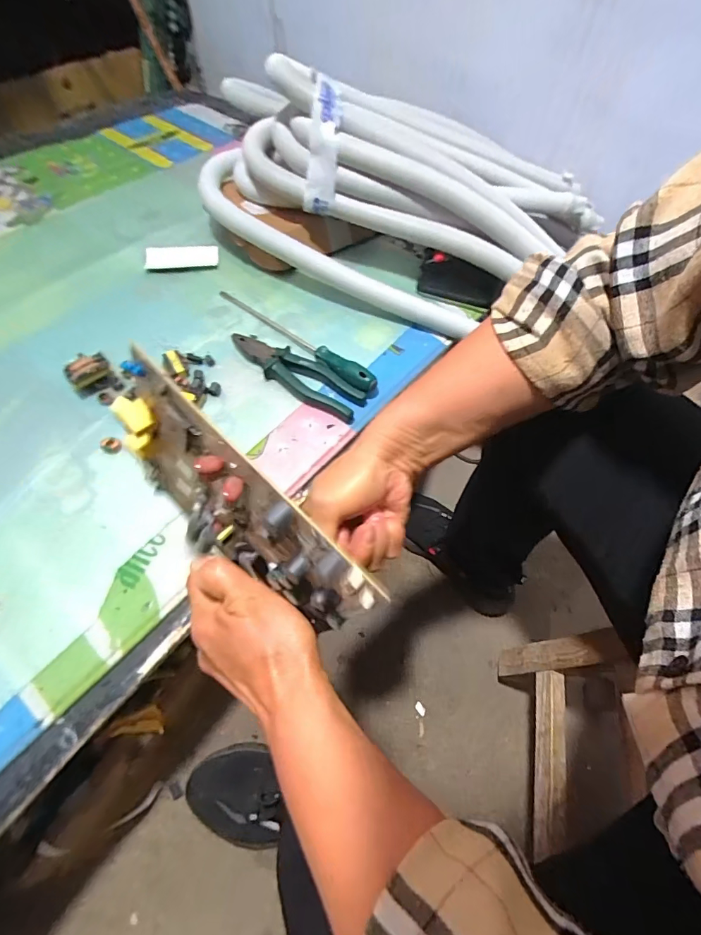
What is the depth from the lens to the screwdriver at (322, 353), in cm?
58.4
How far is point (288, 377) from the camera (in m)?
0.54
